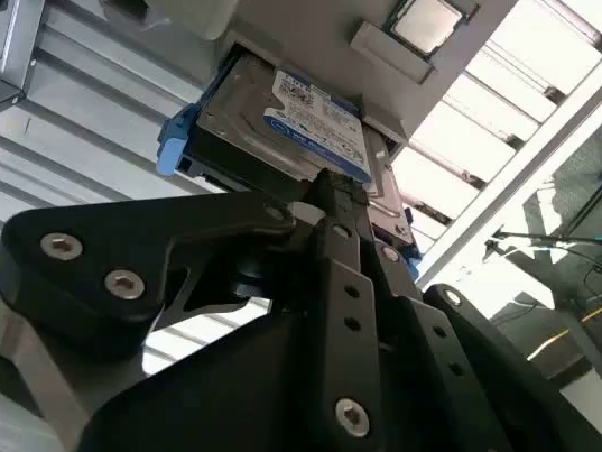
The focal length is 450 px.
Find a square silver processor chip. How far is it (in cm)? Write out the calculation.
Position in the image: (426, 20)
Endpoints: (403, 5), (448, 37)
Apparent size = √((448 − 403)² + (37 − 5)²) = 55 px
Real size ≈ 3.4 cm
Distance from the camera = focal length × real size / apparent size = 450 × 3.4 / 55 = 27.8 cm
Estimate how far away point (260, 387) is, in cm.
7.0
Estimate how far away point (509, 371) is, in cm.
9.5
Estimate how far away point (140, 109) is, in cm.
31.9
